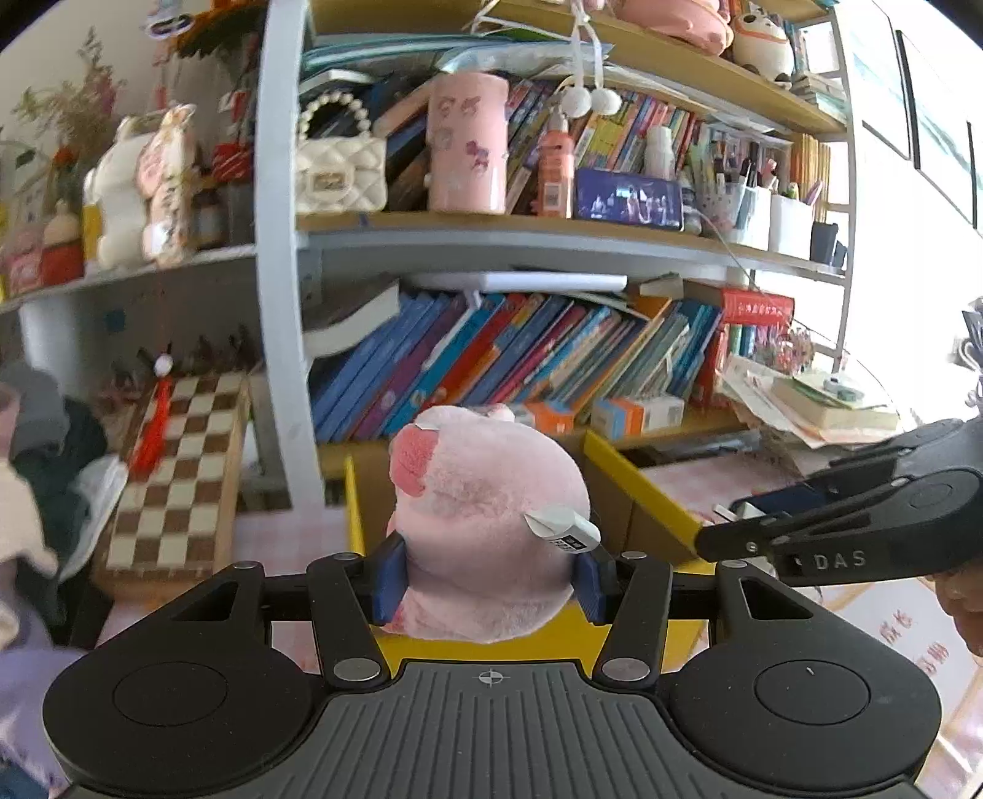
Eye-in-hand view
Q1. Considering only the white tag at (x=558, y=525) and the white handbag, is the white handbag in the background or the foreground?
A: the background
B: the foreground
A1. A

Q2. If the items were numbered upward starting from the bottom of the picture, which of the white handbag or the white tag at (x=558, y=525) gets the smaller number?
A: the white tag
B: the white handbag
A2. A

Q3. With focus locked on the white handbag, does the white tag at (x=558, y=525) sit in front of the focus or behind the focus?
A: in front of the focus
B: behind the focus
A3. A

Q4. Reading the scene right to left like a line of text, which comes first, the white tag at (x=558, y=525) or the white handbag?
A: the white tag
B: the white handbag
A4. A

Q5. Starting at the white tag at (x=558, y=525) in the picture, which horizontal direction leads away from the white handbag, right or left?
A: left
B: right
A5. B

